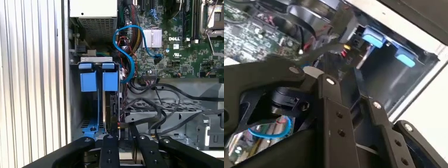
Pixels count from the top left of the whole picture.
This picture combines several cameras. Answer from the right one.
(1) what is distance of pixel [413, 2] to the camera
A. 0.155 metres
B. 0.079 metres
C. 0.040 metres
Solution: A
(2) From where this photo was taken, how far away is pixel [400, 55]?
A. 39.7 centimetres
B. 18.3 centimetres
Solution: B
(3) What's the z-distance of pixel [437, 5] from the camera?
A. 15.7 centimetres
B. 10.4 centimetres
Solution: A
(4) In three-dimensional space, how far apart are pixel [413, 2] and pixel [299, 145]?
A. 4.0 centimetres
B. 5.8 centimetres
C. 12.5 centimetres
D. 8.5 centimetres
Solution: C
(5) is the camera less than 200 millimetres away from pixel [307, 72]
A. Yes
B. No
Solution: A
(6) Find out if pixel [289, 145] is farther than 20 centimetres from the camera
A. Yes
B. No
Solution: B
